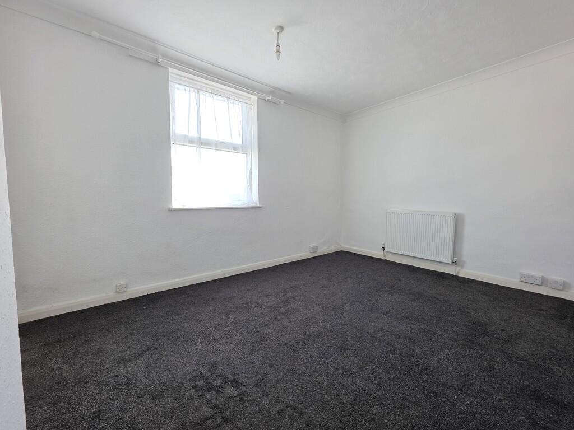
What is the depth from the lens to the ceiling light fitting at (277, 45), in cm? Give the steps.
Edge pixels: (278, 25), (278, 60)
True span across the view ≈ 28.9 cm
Span in pixels = 60 - 25 = 35 px
Focal length ≈ 220 px
Depth = focal length * true span / span in pixels = 220 * 28.9 / 35 = 181.7 cm
